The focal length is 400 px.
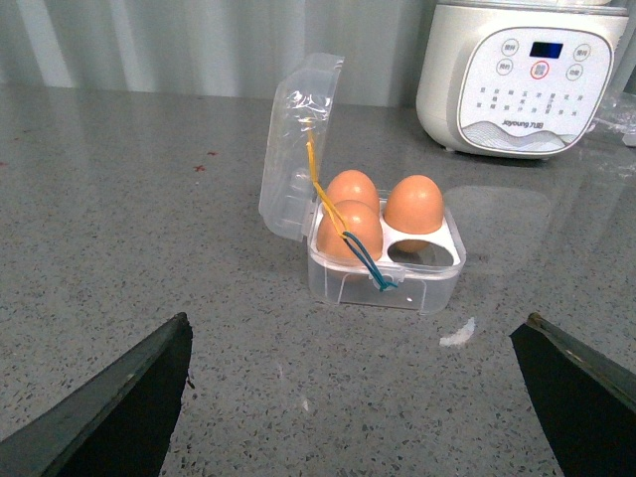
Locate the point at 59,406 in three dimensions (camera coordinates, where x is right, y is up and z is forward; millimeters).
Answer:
(-44, -28, 67)

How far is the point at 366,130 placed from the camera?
22.87 inches

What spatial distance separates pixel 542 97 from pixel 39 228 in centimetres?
50.1

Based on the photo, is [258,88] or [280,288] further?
[258,88]

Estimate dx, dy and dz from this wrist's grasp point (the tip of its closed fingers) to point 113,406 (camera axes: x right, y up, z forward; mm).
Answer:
(-44, -7, -34)

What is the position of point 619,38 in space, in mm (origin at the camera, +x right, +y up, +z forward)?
(310, 212, 405)

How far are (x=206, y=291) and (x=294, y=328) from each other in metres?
0.066

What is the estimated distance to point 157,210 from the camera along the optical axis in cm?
34.7

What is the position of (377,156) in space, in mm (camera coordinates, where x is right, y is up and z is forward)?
(73, 108, 487)

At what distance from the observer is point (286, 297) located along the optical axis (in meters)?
0.256

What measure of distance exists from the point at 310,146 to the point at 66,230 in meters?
0.228

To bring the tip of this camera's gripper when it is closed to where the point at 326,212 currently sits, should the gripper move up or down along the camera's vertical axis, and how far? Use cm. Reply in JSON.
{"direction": "up", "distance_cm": 4.1}

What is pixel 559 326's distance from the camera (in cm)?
24.6

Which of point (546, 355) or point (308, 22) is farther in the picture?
point (308, 22)

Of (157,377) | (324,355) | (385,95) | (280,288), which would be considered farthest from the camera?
(385,95)

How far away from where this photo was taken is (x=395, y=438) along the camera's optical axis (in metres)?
0.178

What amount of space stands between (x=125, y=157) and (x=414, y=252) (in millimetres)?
351

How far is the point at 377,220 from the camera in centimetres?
24.4

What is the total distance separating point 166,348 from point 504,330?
0.711 feet

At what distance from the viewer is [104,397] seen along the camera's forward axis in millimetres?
69

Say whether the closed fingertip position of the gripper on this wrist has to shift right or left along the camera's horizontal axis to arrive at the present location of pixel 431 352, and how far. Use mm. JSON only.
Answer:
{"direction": "right", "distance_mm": 56}

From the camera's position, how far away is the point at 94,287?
256 mm

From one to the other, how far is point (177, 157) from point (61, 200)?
0.136m

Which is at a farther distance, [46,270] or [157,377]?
[46,270]

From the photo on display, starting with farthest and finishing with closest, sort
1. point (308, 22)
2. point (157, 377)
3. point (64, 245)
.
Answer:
point (308, 22) > point (64, 245) > point (157, 377)

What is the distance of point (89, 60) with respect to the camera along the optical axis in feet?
2.298

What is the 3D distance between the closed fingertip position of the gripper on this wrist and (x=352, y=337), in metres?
0.133
